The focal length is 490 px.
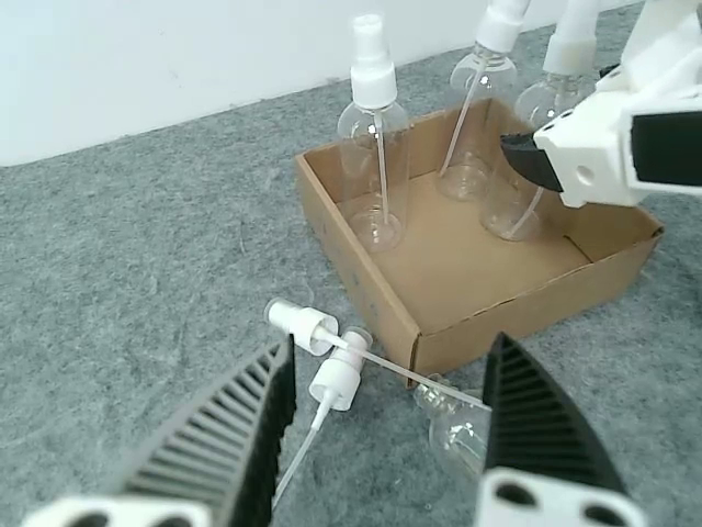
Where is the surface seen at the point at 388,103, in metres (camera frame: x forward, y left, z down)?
(0.248, -0.020, -0.082)

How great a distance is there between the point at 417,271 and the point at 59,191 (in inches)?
10.97

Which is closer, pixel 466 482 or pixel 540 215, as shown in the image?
pixel 466 482

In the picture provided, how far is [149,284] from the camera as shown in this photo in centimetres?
31.2

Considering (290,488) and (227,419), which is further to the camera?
(290,488)

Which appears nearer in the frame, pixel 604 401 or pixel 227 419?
pixel 227 419

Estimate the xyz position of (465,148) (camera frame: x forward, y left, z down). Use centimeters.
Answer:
(34.4, -8.0, -8.2)

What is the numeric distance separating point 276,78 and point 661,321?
1.167 ft

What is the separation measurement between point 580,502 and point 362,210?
0.846 ft

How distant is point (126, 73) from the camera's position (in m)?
0.41

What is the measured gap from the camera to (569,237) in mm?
322

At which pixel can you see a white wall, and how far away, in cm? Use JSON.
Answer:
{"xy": [132, 66], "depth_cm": 40.2}

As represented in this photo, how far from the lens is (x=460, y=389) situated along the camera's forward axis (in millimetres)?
257

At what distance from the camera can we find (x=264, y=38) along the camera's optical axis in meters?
0.42

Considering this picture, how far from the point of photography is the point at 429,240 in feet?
1.09

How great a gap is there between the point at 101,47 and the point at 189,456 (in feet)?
1.30

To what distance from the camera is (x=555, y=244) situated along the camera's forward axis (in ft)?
1.06

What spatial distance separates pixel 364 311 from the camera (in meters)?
0.28
